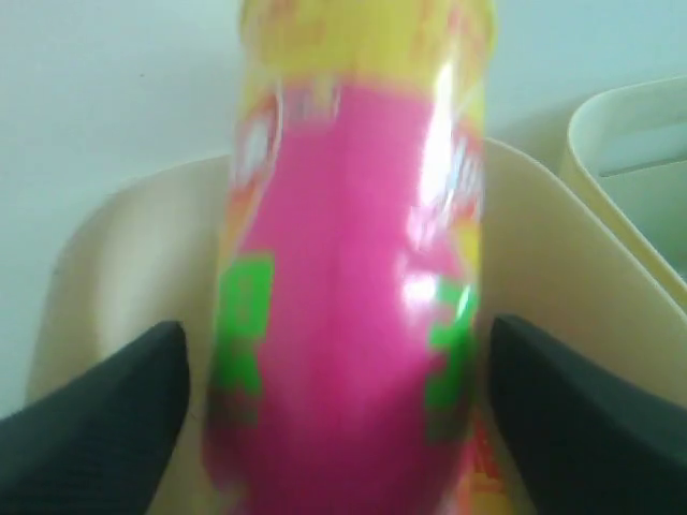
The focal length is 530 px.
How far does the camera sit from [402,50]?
97mm

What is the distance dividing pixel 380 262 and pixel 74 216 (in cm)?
15.0

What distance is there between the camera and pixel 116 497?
0.279 feet

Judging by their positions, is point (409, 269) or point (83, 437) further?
point (409, 269)

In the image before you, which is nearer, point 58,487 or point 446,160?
point 58,487

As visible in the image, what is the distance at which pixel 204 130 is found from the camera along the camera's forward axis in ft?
0.62

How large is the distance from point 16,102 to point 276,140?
0.11 metres

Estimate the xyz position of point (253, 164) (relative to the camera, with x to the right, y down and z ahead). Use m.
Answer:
(-0.017, -0.013, 0.102)

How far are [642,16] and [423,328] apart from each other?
7.18 inches

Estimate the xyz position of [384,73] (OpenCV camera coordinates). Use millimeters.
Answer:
(8, -29, 97)

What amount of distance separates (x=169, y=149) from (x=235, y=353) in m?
0.11

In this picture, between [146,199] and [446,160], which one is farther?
[146,199]

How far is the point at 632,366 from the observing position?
151 millimetres

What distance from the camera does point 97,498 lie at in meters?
0.08

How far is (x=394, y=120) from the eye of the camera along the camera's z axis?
0.10 meters

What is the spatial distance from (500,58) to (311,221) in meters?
0.14

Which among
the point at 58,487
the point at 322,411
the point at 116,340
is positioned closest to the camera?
the point at 58,487

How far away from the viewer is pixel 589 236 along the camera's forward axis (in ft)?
0.57

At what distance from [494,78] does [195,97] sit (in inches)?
4.47

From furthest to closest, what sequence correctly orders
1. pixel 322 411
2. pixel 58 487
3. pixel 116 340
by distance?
pixel 116 340
pixel 322 411
pixel 58 487

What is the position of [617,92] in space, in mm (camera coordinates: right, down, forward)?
(118, -60, 228)

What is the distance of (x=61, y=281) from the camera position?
0.597 feet

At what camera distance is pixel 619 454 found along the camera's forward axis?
0.07 m
